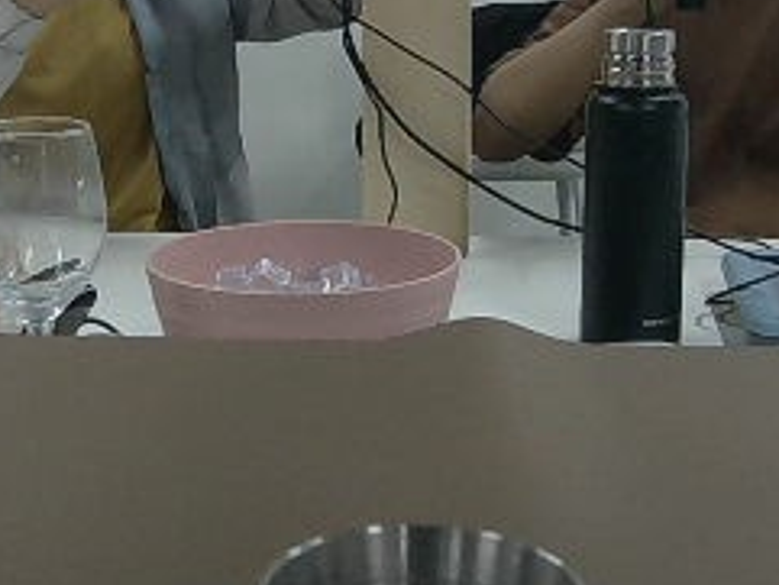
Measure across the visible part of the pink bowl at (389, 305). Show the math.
True size ≈ 17.8 cm
Opposite edges: (150, 279), (454, 279)
Apparent size = 454 - 150 = 304 px
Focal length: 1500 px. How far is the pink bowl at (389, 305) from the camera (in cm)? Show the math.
Distance = focal length * true size / apparent size = 1500 * 17.8 / 304 = 87.8 cm
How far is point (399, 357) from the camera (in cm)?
69.3
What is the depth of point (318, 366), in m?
0.692
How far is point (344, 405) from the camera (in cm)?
63.7
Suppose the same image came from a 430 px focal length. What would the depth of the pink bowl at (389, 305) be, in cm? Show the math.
Distance = focal length * true size / apparent size = 430 * 17.8 / 304 = 25.2 cm
